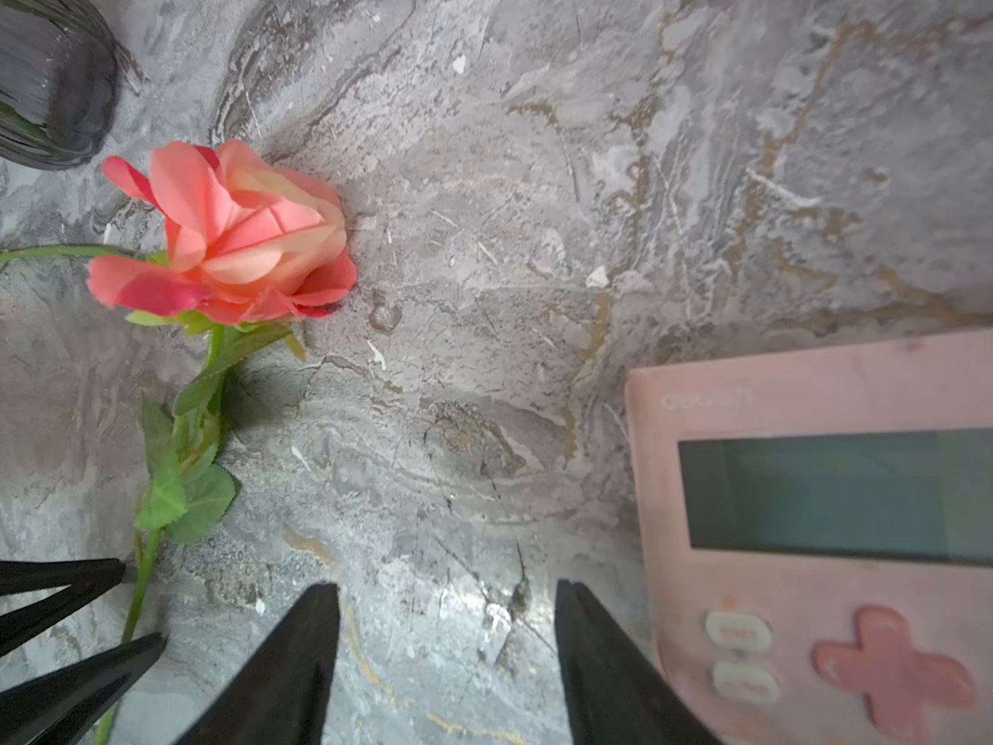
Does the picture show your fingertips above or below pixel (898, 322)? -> below
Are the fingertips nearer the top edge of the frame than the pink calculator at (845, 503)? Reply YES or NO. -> NO
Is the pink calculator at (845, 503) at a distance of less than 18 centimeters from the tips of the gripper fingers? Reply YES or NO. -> YES
